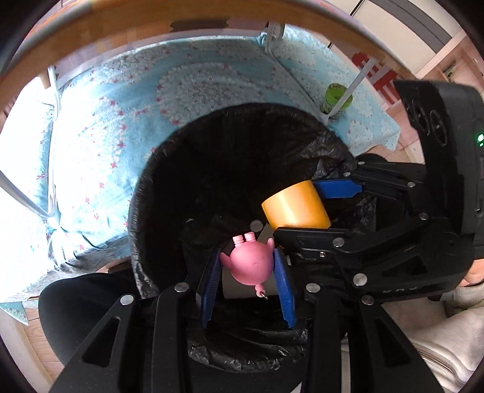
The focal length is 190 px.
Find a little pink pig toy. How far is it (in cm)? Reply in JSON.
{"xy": [250, 262], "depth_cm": 10.6}
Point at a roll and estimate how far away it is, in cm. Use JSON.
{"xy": [294, 209], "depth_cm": 13.0}
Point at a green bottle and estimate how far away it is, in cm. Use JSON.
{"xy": [335, 98], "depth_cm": 36.3}
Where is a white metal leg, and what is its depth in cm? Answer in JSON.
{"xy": [350, 91], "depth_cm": 30.5}
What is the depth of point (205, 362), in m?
0.10
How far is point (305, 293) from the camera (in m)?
0.07
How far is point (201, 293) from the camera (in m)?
0.07
